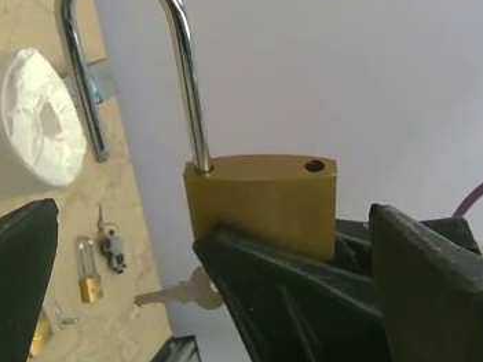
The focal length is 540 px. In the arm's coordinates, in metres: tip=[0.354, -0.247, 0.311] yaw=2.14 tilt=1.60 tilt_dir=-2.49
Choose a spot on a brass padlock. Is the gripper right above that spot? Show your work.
Brass padlock: at (273, 197)
Spot straight below the gripper: left of the image
Error right in the image ~ 0.038 m
Error up in the image ~ 0.032 m
Image right, in the arm's axes = (cos(yaw), sin(yaw)) = (cos(2.14), sin(2.14)) = (-0.539, 0.842)
Image up, in the arm's axes = (-sin(yaw), cos(yaw)) = (-0.842, -0.539)
Move = error right * image right + error up * image up = 0.038 * (-0.539, 0.842) + 0.032 * (-0.842, -0.539) = (-0.047, 0.015) m
Goal = tip + move = (0.354, -0.247) + (-0.047, 0.015) = (0.307, -0.232) m
Distance to move = sqrt((-0.047)**2 + 0.015**2) = 0.049 m
Lined up (within 0.02 m)? 0.049 >= 0.02, so no
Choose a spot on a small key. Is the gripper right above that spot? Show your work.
Small key: at (205, 299)
Spot straight below the gripper: left of the image
Error right in the image ~ 0.098 m
Error up in the image ~ 0.032 m
Image right, in the arm's axes = (cos(yaw), sin(yaw)) = (cos(2.14), sin(2.14)) = (-0.539, 0.842)
Image up, in the arm's axes = (-sin(yaw), cos(yaw)) = (-0.842, -0.539)
Move = error right * image right + error up * image up = 0.098 * (-0.539, 0.842) + 0.032 * (-0.842, -0.539) = (-0.080, 0.065) m
Goal = tip + move = (0.354, -0.247) + (-0.080, 0.065) = (0.274, -0.182) m
Distance to move = sqrt((-0.080)**2 + 0.065**2) = 0.103 m
Lined up (within 0.02 m)? 0.103 >= 0.02, so no
